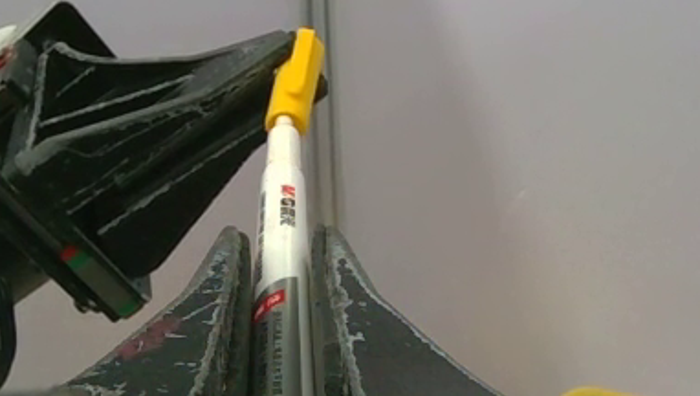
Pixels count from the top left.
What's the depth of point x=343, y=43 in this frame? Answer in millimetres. 989 millimetres or so.
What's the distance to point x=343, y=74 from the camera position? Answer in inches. It's roughly 39.3 inches from the lens.
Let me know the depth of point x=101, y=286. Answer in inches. I'd estimate 9.5 inches.
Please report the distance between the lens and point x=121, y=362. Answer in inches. It's 3.4 inches away.
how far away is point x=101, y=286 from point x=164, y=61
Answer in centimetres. Around 7.4 centimetres.
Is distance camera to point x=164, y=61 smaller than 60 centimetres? yep
